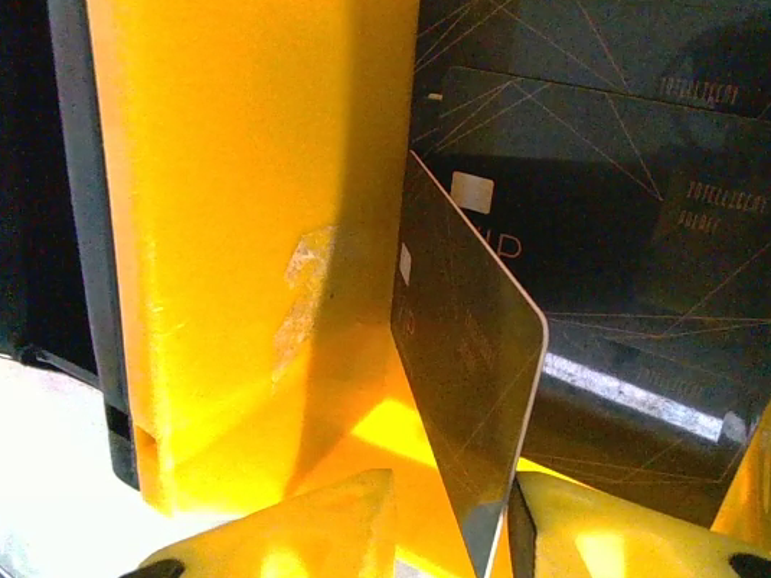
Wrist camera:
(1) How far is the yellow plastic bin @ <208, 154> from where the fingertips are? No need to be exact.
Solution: The yellow plastic bin @ <208, 154> is 7 cm away.
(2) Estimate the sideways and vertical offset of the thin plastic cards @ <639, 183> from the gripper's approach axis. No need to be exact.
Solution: To line the gripper up with the thin plastic cards @ <639, 183> in its own frame, it should move 4 cm right and 4 cm up.
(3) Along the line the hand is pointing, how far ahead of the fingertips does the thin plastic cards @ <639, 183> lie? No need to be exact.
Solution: Around 5 cm to go.
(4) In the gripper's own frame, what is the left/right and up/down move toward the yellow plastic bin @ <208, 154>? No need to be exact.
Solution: The sideways and vertical offset from the gripper's axis to the yellow plastic bin @ <208, 154> is 4 cm left and 5 cm up.
